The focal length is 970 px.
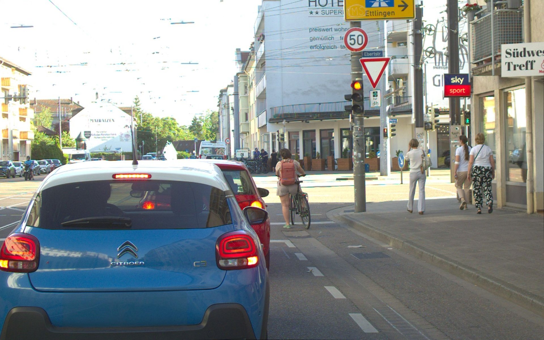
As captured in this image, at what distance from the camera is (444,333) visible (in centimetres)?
831

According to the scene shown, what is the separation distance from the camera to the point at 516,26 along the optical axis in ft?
62.6

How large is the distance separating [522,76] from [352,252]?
16.7 feet

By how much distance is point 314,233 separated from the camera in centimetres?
1932

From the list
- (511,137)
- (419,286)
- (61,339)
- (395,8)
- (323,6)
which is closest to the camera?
(61,339)

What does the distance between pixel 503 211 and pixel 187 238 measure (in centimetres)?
1535

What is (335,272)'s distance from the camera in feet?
41.4

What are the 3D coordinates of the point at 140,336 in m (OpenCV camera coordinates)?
(-0.73, 0.95, 5.44)

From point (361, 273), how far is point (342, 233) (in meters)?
5.99

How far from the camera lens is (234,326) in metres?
5.62

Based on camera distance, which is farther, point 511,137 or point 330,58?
point 330,58

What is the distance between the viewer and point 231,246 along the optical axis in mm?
5881

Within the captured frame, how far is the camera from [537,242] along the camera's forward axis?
14.1 m

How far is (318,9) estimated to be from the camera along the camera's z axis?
73.9 metres

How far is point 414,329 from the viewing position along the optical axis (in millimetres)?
8697

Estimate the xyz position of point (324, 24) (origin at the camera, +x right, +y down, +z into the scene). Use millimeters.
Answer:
(4132, -10725, 73991)

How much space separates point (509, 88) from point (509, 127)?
33.4 inches

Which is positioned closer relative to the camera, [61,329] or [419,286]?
[61,329]

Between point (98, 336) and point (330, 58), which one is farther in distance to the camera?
point (330, 58)

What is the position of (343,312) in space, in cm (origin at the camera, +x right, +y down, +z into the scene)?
(71, 141, 944)

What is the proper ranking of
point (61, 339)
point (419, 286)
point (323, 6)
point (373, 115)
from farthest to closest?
point (323, 6)
point (373, 115)
point (419, 286)
point (61, 339)

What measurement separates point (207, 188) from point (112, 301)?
3.13 feet

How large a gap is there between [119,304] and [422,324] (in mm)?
4037
